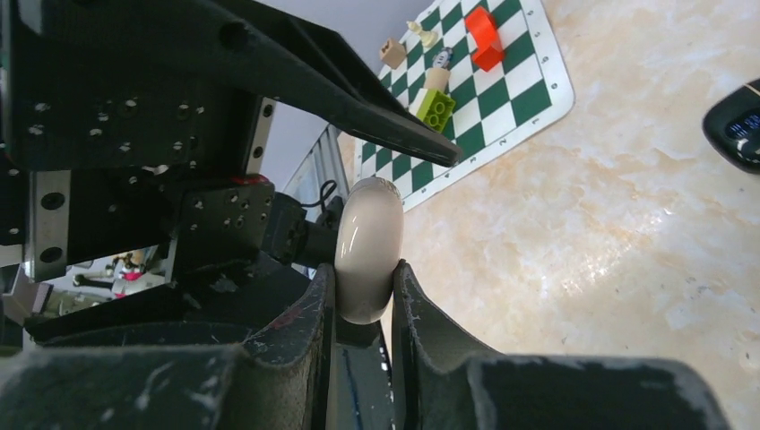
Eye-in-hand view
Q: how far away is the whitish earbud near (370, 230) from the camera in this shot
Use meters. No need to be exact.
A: 0.13
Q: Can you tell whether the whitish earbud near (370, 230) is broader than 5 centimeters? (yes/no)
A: no
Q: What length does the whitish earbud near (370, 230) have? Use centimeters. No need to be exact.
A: 5
